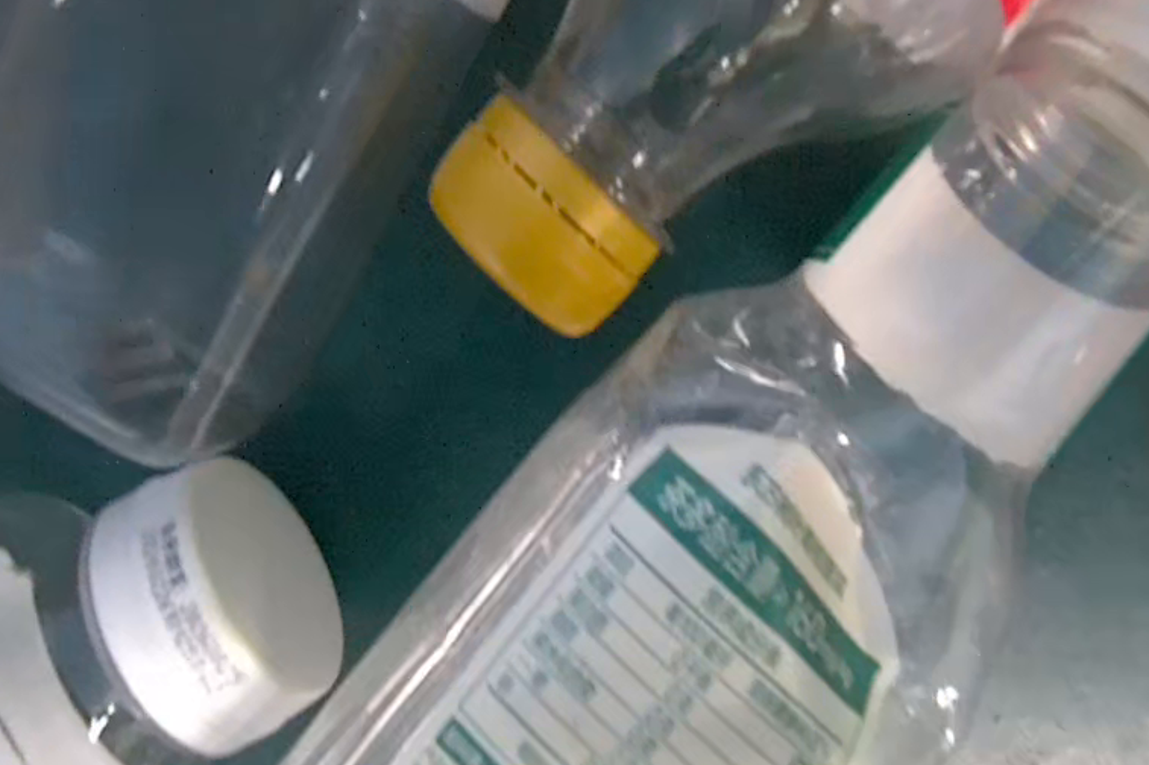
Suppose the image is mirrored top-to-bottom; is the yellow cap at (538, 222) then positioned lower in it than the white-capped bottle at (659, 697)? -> yes
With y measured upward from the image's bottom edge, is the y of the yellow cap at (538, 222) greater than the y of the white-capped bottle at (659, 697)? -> yes
